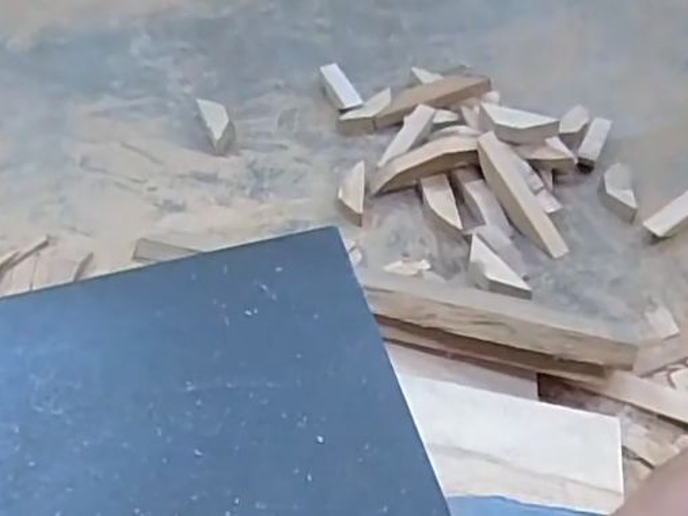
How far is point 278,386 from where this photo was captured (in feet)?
1.325

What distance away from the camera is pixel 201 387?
0.403m

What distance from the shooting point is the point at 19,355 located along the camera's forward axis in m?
0.419

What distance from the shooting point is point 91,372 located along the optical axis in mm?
410

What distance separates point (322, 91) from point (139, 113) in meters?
0.410

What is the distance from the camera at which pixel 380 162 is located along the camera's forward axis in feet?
4.967

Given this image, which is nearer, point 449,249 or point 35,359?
point 35,359

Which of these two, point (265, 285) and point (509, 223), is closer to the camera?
point (265, 285)

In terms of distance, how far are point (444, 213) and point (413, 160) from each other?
0.136 metres

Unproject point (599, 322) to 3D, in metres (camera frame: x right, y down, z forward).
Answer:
(0.417, 0.105, 1.247)

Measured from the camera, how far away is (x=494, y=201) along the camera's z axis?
1.416m

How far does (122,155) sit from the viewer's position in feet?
5.216

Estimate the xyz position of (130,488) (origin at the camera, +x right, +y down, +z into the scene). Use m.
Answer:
(-0.102, 0.111, 0.368)

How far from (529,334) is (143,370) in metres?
0.784

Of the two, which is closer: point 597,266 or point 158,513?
point 158,513

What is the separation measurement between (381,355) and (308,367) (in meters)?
0.040

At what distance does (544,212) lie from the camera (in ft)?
4.705

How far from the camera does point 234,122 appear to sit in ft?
5.465

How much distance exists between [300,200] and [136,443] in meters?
1.150

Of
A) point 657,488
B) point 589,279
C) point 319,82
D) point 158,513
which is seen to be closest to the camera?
point 657,488

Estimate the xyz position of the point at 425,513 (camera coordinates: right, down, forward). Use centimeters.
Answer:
(3.8, 12.1, 36.0)

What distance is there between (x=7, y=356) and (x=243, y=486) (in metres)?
0.155

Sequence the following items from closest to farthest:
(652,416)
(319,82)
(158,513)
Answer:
(158,513) → (652,416) → (319,82)
